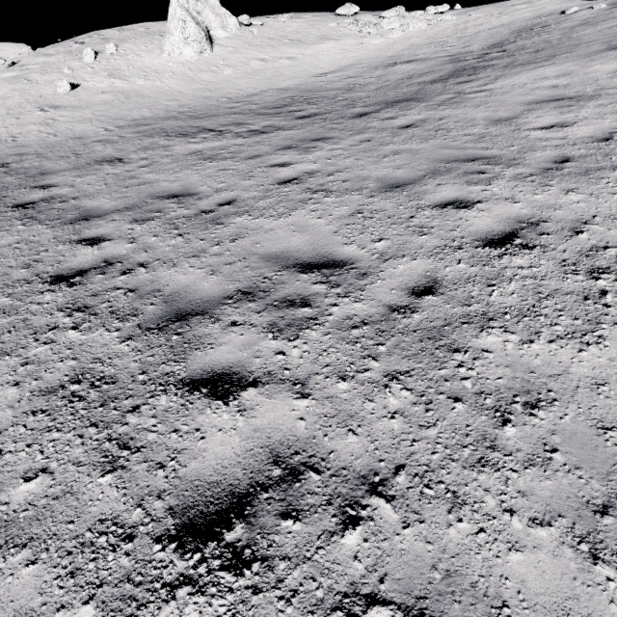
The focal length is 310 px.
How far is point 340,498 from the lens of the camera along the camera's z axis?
198cm

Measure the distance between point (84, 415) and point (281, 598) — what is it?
2.12m

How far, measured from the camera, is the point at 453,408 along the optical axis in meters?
2.36

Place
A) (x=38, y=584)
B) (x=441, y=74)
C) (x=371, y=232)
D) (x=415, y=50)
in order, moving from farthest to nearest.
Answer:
(x=415, y=50)
(x=441, y=74)
(x=371, y=232)
(x=38, y=584)

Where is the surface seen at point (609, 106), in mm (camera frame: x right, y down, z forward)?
(6420, -4304, 6574)

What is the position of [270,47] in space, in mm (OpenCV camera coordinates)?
(-2343, -16048, 18984)

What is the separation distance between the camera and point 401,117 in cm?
880

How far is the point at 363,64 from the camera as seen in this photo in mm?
16031

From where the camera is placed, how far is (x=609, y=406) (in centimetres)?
223

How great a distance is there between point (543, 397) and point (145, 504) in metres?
2.96

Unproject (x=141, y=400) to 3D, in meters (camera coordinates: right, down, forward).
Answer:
(-1.46, 0.80, 2.70)

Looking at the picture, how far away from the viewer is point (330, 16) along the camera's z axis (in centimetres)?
2275

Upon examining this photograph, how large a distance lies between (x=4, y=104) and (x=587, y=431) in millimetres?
22073

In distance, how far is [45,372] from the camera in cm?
305

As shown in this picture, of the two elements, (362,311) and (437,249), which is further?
(437,249)

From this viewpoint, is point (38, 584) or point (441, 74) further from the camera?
point (441, 74)

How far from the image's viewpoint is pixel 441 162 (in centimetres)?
587

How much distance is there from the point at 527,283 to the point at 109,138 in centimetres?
1305

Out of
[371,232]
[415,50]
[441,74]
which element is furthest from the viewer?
[415,50]

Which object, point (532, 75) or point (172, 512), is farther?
point (532, 75)

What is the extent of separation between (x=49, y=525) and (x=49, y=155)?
1159 centimetres

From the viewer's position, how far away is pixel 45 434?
2.54 m

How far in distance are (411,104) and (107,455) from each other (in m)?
11.4
